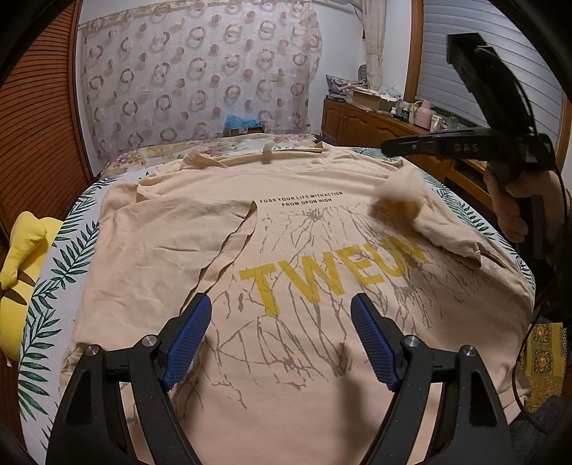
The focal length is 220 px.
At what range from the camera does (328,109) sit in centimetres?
193.9

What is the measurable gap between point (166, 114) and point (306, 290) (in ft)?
6.65

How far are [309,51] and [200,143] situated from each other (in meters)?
1.44

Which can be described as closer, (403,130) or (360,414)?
(360,414)

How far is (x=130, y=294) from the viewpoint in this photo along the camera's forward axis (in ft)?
0.45

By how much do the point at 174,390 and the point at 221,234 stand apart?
0.14 metres

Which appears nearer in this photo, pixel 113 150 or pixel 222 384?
pixel 222 384

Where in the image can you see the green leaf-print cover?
(54, 286)

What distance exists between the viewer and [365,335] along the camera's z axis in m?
0.09

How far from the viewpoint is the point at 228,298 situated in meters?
0.15

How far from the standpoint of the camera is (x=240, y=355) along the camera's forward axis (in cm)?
11.8

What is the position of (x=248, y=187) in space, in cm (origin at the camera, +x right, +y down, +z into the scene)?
(-3.8, -6.6, 26.7)

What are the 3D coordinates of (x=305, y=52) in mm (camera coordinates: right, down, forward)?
(241, -1777, 1514)

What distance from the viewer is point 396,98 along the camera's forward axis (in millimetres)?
1431

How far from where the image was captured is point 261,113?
181.9 centimetres

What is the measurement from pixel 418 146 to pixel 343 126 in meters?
1.99

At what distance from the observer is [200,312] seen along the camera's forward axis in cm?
9.7

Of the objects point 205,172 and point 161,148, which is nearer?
point 205,172
